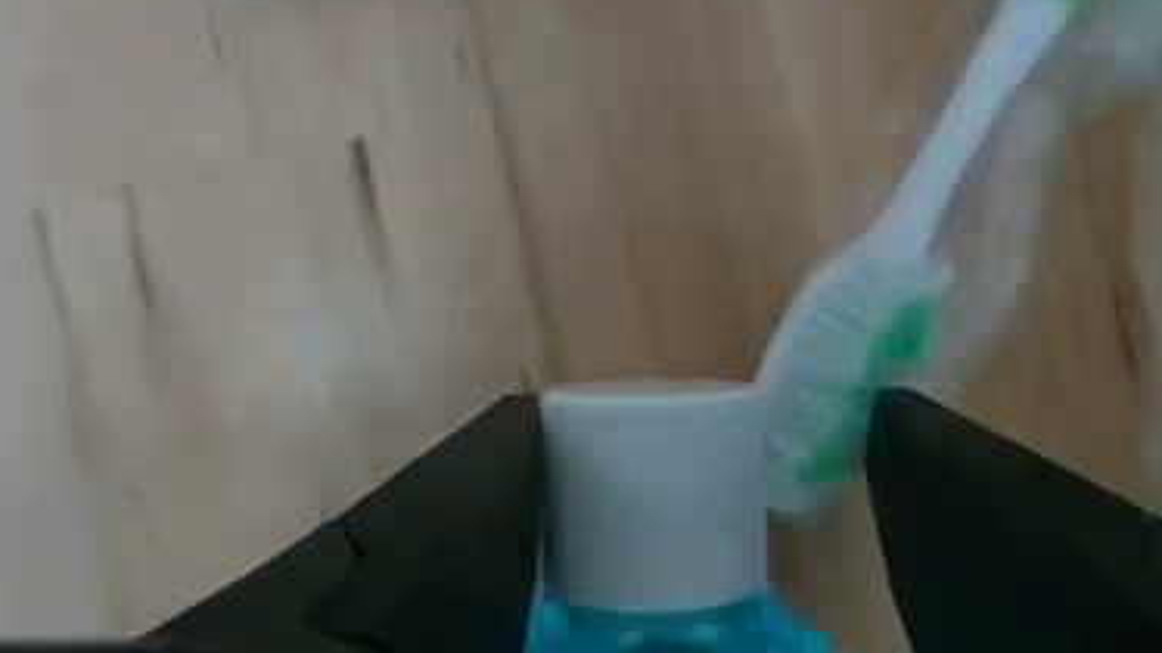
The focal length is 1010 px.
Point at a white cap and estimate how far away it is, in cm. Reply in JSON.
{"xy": [657, 443], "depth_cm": 9.4}
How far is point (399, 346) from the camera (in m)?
0.114
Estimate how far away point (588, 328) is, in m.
0.115
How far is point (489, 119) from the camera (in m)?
0.115
